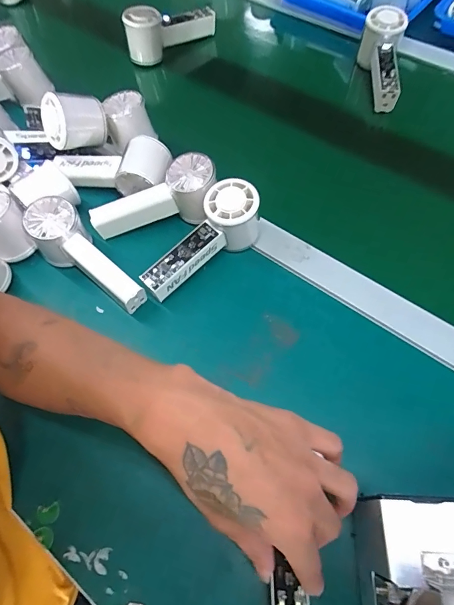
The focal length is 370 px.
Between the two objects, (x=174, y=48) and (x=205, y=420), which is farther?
(x=174, y=48)

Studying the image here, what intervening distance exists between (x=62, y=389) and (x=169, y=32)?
0.634 meters

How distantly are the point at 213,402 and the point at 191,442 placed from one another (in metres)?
0.027

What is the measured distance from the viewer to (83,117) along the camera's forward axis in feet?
1.499

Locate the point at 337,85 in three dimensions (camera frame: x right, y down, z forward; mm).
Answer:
(220, -428, 774)

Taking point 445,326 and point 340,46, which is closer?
point 445,326

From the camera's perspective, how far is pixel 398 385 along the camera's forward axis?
1.169ft

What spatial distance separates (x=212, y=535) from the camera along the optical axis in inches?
11.30

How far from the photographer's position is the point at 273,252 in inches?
17.05

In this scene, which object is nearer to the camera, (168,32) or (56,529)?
(56,529)

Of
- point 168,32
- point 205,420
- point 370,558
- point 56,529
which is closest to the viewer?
point 205,420

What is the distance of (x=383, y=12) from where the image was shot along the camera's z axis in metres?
0.565

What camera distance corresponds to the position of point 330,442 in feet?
0.836

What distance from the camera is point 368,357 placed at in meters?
0.372

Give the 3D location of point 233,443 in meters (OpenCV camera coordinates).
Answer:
(0.004, 0.082, 0.208)

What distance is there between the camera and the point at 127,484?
1.032 feet

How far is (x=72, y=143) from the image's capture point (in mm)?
465

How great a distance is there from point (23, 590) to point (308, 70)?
92.6 centimetres

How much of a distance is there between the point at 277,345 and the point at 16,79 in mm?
533

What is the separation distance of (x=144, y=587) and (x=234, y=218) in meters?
0.333

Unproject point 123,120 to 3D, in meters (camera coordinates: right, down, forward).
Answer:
(-0.128, -0.223, 0.474)

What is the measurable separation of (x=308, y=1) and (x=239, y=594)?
0.803 meters

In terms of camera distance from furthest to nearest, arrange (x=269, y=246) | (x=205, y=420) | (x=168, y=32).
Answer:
(x=168, y=32), (x=269, y=246), (x=205, y=420)
